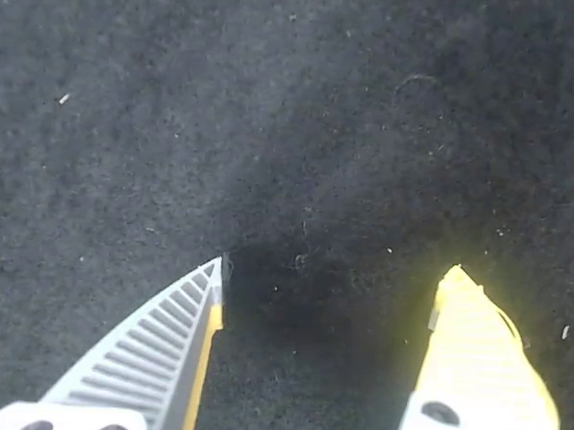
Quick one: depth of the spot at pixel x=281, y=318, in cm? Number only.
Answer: 13.4
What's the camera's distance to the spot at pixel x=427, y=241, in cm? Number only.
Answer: 13.2
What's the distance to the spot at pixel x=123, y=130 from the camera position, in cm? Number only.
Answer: 11.8
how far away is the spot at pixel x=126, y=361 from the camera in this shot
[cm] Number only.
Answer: 8.6
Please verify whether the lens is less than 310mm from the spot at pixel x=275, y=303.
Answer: yes
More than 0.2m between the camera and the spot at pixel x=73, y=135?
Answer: no
